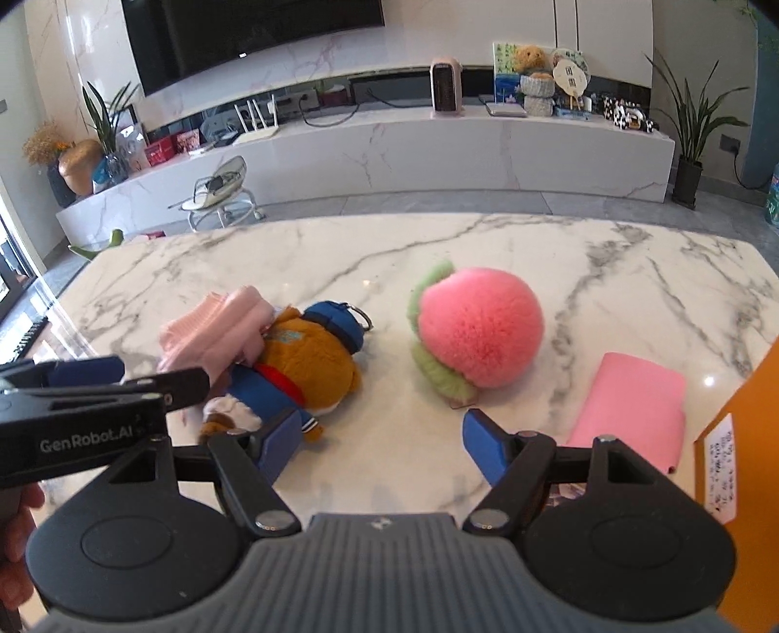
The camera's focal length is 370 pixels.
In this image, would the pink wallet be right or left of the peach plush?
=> right
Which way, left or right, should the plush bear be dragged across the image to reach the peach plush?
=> right
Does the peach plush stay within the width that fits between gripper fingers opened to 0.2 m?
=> yes
